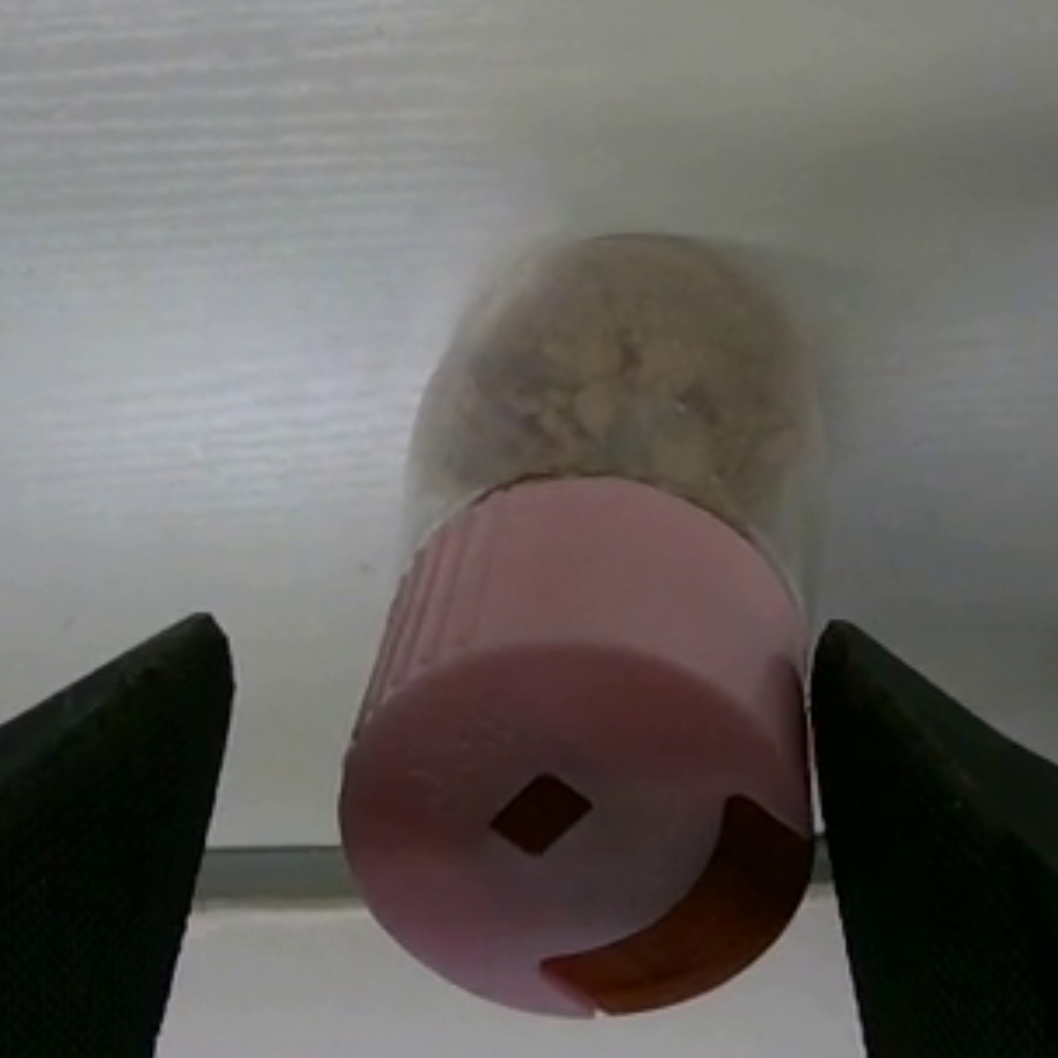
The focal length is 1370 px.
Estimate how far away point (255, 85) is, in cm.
20.8
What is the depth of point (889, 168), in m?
0.206
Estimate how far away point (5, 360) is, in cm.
23.1
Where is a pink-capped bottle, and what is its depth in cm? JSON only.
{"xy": [575, 798], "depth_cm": 12.8}
